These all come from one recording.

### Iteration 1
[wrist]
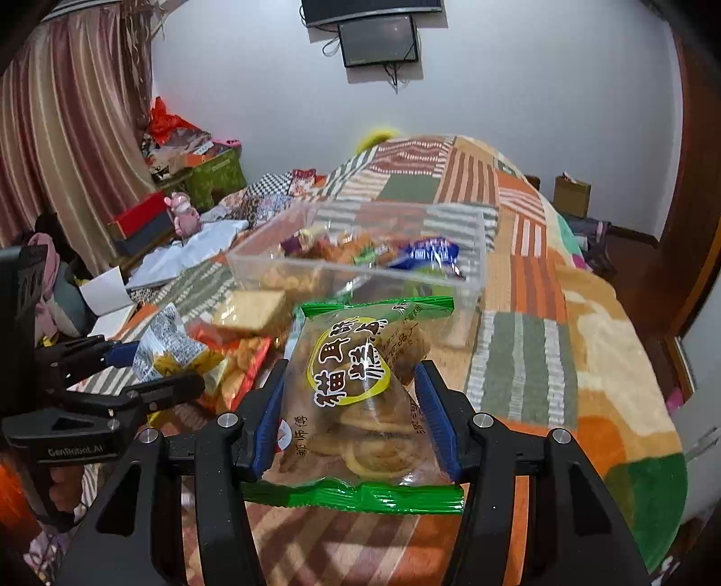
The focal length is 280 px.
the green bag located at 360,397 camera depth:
4in
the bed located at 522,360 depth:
8in

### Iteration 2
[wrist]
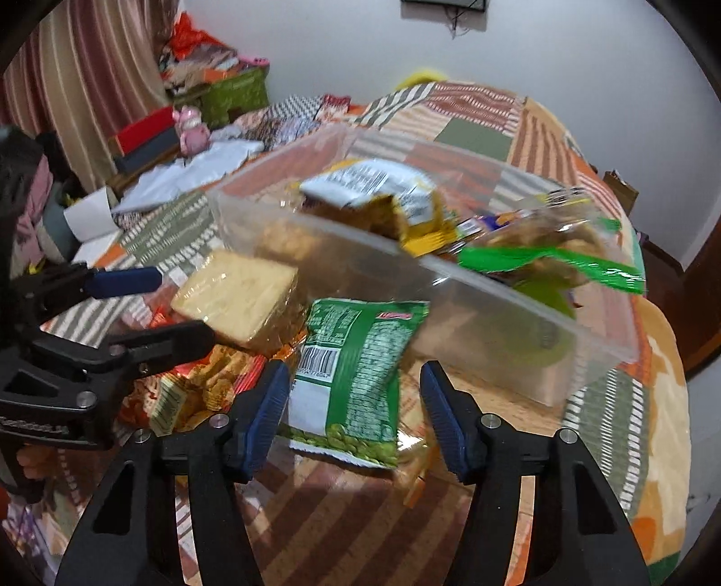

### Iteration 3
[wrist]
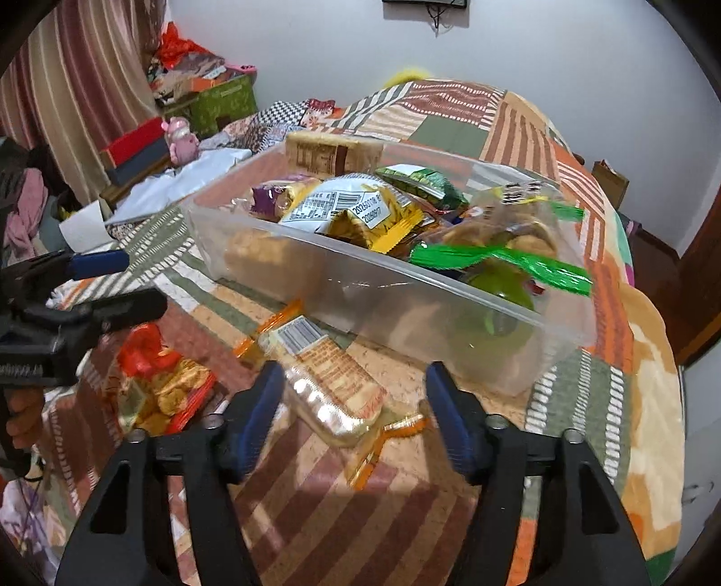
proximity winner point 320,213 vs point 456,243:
point 456,243
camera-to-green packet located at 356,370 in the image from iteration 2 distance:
4in
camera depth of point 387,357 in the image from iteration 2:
4in
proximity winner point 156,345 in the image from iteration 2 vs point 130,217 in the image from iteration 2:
point 156,345 in the image from iteration 2
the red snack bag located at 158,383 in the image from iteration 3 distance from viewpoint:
5in
